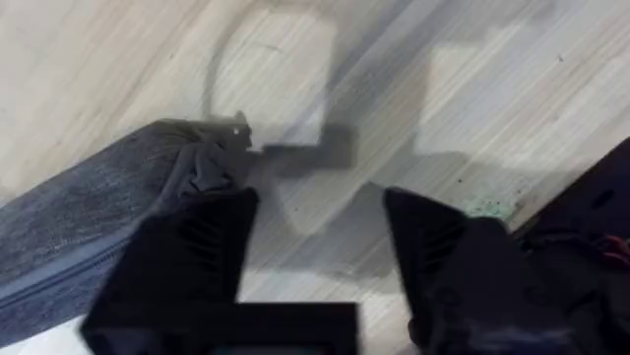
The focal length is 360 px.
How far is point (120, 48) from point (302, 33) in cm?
11.4

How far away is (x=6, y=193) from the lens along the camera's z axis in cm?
25.3

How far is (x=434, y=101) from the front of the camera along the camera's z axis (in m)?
0.223

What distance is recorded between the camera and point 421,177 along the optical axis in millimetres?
236

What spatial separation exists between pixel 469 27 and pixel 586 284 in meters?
0.159

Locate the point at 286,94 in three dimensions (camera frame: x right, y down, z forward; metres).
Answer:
(-0.020, -0.049, 0.226)

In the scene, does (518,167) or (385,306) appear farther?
(385,306)

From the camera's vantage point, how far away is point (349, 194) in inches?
9.51

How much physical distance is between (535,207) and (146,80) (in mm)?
266

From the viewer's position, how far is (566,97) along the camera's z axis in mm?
219

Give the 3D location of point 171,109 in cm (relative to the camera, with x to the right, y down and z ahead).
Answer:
(-9.5, -4.0, 23.2)

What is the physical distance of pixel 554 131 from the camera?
0.224 meters

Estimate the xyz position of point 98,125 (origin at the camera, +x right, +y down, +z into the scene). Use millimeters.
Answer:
(-145, -31, 237)

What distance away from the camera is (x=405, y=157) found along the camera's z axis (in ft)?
0.765

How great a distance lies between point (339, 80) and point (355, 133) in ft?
0.114

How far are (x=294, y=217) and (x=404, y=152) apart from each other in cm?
8.5

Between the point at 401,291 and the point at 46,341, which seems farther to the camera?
the point at 46,341

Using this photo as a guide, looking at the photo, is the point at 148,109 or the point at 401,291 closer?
the point at 148,109

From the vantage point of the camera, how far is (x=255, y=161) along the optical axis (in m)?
0.239

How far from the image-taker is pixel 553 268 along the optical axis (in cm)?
21.0

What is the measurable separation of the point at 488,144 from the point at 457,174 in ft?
0.087
